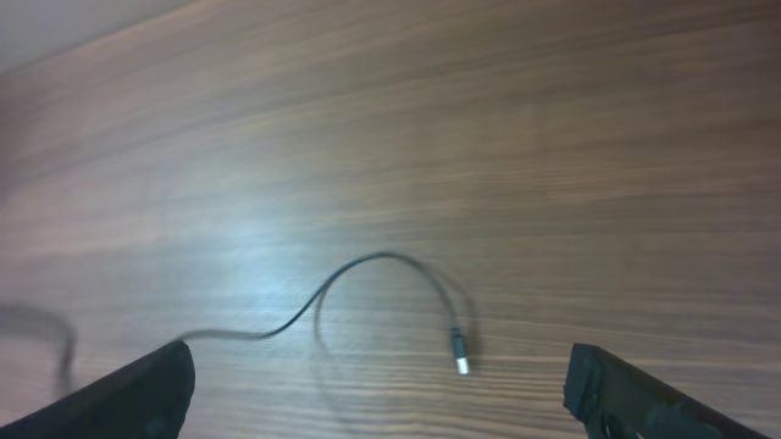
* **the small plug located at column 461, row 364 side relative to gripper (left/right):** right
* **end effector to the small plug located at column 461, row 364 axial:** 17 cm
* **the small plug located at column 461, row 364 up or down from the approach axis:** down
